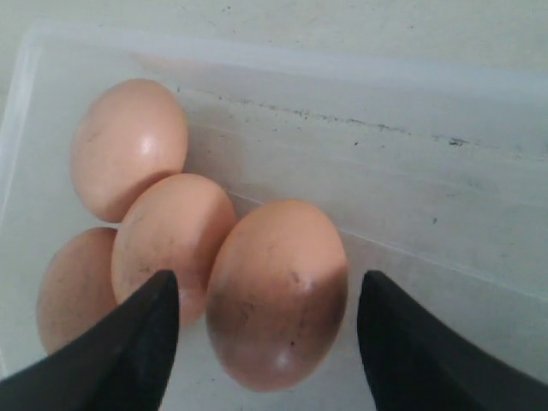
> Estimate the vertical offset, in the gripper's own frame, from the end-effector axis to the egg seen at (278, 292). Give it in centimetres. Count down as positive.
-0.6
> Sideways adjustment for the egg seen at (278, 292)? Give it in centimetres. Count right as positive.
0.2
